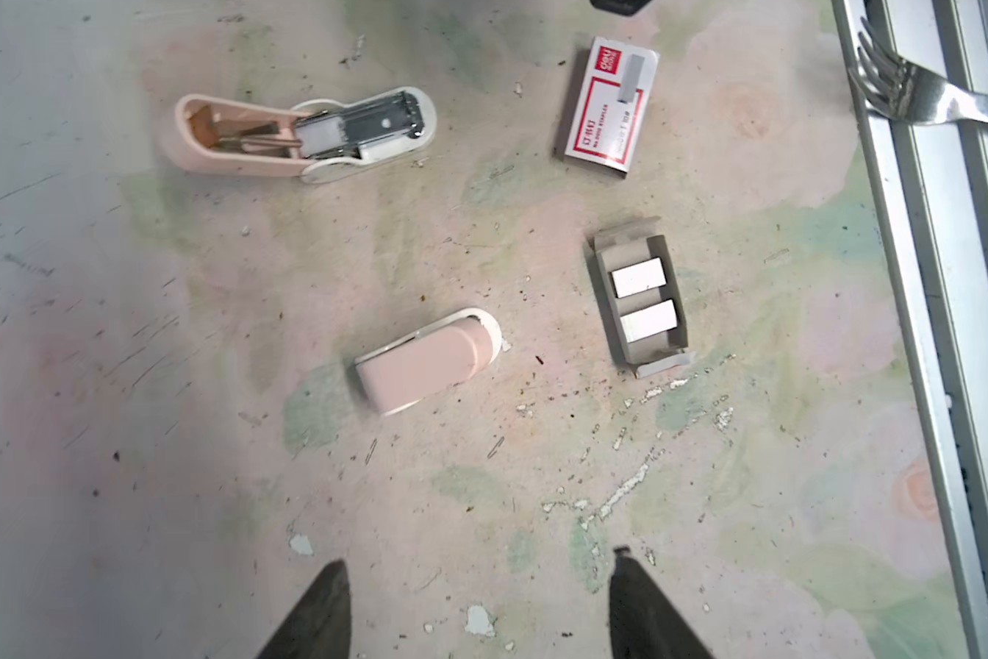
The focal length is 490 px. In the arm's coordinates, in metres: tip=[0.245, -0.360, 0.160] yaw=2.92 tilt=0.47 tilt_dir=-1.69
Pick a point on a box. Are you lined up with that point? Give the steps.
Box: at (621, 66)
Where the gripper would land: (488, 408)
Gap right in the image ≈ 0.060 m
Gap up in the image ≈ 0.146 m
Image right, in the arm's axes = (cos(yaw), sin(yaw)) = (cos(2.92), sin(2.92)) = (-0.976, 0.220)
Image up, in the arm's axes = (-sin(yaw), cos(yaw)) = (-0.220, -0.976)
Move = gap right · image right + gap up · image up = 0.060 · (-0.976, 0.220) + 0.146 · (-0.220, -0.976) = (-0.091, -0.129) m
Goal = tip + move = (0.245, -0.360) + (-0.091, -0.129) = (0.154, -0.489) m
Distance to move = √((-0.091)² + (-0.129)²) = 0.158 m
Lined up (within 0.02 m)? 0.158 ≥ 0.02, so no
